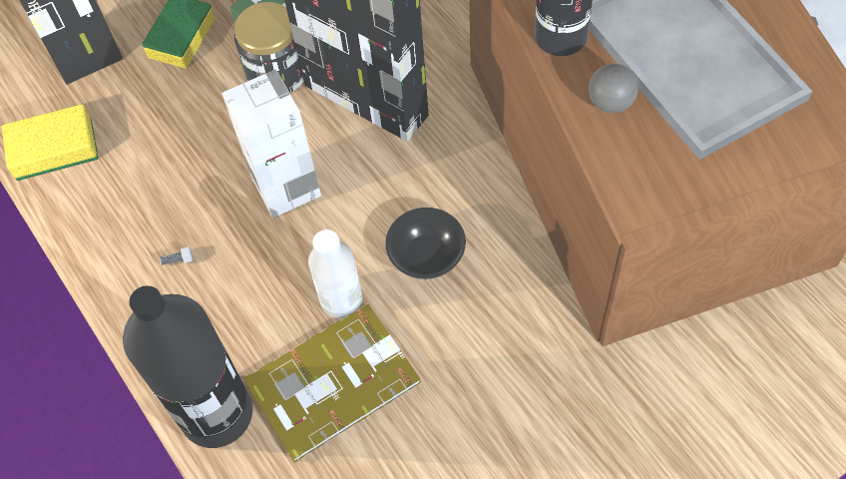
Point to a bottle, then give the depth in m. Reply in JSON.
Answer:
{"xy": [334, 274], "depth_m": 1.262}

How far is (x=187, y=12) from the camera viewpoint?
5.131 ft

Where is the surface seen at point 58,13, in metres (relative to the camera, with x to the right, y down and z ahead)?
(-0.478, -0.296, 1.444)

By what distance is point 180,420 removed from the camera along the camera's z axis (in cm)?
121.3

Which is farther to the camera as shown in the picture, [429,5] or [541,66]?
[429,5]

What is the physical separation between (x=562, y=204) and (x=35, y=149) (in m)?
0.704

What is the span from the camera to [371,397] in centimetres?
129.6

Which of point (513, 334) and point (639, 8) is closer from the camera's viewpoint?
point (639, 8)

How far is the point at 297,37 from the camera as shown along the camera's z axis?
1430mm

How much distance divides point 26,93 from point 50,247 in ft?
0.852

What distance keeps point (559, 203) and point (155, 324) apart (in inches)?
19.56

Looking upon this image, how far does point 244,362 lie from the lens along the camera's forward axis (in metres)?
1.337

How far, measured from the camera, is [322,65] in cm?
145.0

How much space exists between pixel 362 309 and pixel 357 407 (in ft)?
0.413

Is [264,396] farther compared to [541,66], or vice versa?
[264,396]

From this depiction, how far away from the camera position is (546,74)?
3.981 ft

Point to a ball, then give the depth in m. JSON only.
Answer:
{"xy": [613, 88], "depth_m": 1.143}

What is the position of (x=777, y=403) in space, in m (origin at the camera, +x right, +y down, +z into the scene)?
(0.412, 0.191, 1.279)

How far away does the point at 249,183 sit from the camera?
4.789ft
